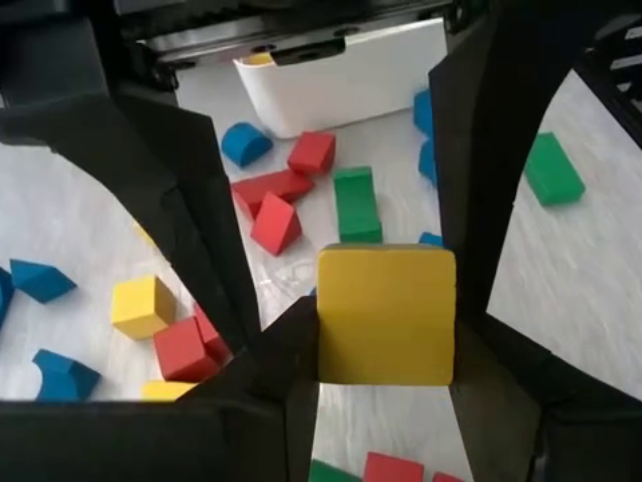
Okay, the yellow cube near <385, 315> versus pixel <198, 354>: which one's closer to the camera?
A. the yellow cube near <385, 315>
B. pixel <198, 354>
A.
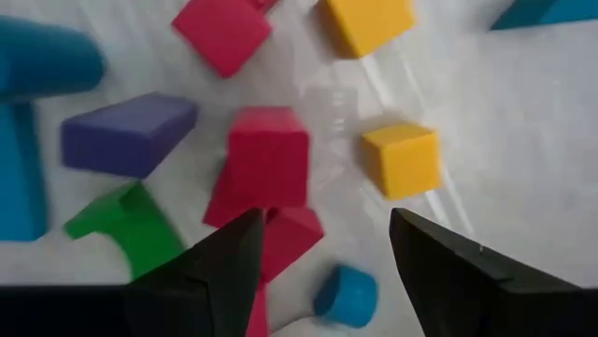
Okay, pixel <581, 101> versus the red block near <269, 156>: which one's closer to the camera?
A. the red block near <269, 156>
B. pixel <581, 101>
A.
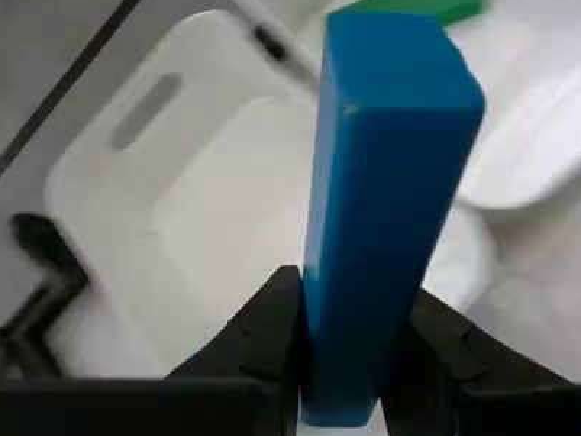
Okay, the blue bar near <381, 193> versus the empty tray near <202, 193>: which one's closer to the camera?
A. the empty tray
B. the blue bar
B.
